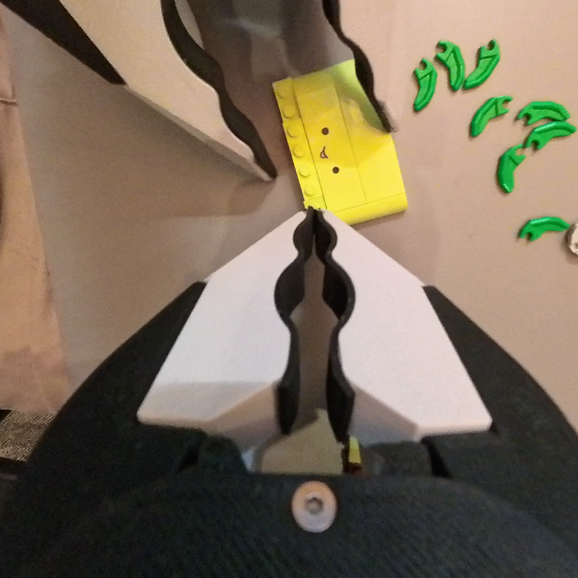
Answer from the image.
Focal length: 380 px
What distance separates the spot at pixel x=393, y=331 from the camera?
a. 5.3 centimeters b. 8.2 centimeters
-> b
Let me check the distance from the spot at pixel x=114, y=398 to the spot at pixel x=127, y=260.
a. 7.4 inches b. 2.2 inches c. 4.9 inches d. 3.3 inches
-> c
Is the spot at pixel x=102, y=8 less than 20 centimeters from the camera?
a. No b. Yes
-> b
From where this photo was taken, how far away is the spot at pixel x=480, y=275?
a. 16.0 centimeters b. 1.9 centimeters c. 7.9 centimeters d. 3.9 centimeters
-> a
